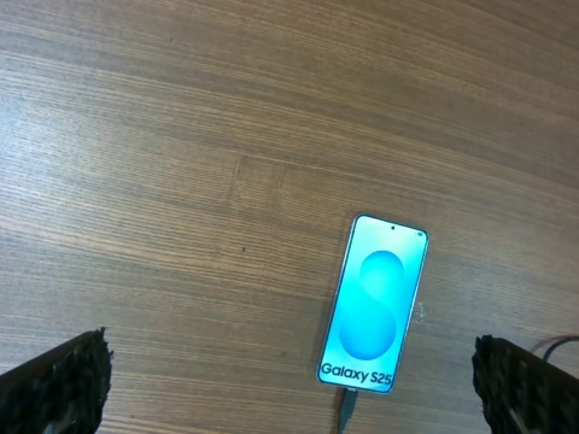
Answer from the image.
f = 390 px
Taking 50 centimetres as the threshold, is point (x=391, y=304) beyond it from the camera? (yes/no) No
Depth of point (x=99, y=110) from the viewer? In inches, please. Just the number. 12
